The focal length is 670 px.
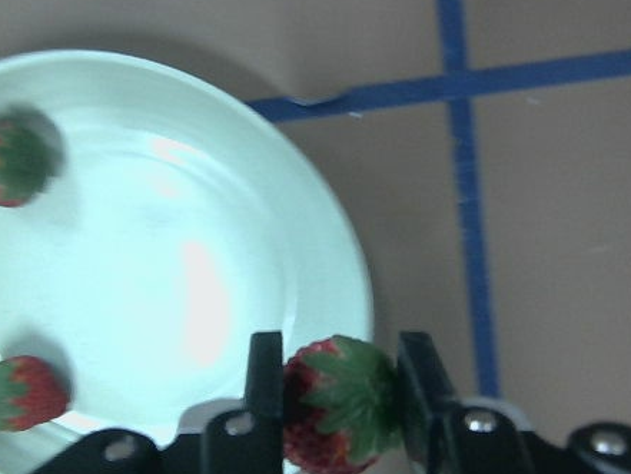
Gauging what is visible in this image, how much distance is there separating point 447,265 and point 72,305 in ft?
0.513

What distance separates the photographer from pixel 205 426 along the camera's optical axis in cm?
11.1

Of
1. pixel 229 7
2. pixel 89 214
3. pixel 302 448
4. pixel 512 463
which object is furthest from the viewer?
pixel 89 214

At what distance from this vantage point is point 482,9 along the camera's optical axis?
0.798ft

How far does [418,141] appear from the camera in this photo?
260 mm

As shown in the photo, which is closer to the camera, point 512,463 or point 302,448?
point 512,463

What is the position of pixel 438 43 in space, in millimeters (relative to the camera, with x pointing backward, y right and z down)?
(-247, 46, -72)

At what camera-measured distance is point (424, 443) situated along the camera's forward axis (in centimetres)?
12.9

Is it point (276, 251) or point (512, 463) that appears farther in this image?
point (276, 251)

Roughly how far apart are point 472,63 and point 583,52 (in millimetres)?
41

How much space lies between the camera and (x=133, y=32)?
24.6 cm

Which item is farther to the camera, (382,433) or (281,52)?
(281,52)

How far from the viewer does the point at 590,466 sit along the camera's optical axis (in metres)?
0.104

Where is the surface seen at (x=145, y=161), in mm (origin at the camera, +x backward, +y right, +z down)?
(-256, -66, -29)

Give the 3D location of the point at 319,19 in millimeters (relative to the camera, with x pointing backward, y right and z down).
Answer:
(-244, 2, -80)

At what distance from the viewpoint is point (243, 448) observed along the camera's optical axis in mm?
106

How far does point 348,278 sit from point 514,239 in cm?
7.1

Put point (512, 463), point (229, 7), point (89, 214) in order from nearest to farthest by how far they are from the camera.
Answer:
1. point (512, 463)
2. point (229, 7)
3. point (89, 214)

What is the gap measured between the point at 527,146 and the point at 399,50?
6.3cm

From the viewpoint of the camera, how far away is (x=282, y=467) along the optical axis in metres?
0.111

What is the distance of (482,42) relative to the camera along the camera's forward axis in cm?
24.7

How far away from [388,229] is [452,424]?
6.38 inches
